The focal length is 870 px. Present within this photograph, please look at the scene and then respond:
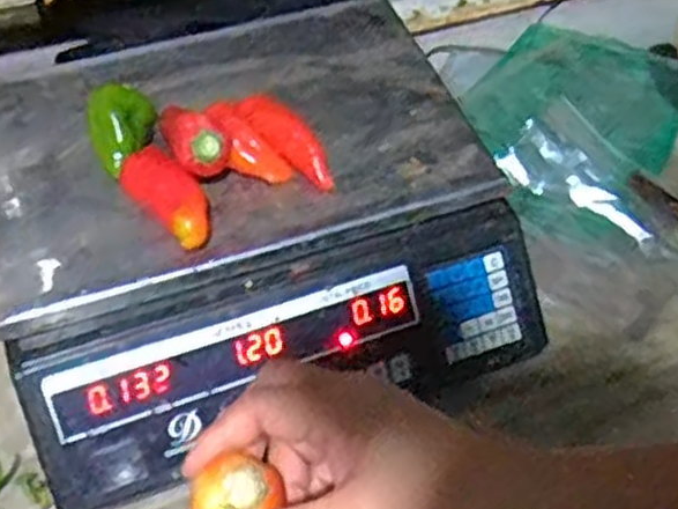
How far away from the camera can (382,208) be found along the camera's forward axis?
57.6 centimetres

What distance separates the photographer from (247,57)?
682 mm

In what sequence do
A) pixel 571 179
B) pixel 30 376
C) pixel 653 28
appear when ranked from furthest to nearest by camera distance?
pixel 653 28
pixel 571 179
pixel 30 376

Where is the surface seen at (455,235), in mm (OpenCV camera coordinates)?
(80, -13, 592)

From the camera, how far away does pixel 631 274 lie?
686 millimetres

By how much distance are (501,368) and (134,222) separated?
266mm

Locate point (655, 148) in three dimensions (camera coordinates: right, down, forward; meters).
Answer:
(0.282, -0.094, 0.763)

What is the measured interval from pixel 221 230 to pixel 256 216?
0.082 ft

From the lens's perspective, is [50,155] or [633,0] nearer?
[50,155]

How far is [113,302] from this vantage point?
21.05 inches

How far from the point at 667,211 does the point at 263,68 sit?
0.352 m

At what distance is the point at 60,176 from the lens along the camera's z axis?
586 millimetres

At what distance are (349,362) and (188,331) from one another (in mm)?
108

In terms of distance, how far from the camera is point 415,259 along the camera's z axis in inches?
23.08

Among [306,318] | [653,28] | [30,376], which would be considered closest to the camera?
[30,376]

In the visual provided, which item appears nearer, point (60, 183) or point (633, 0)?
point (60, 183)

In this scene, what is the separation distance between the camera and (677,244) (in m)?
0.700

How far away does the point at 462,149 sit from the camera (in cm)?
60.0

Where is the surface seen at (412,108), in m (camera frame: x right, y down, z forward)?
(0.054, -0.107, 0.639)

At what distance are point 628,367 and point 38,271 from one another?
0.413 meters

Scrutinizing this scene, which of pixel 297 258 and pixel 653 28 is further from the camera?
pixel 653 28

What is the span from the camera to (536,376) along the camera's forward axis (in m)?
0.608

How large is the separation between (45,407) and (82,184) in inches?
5.86
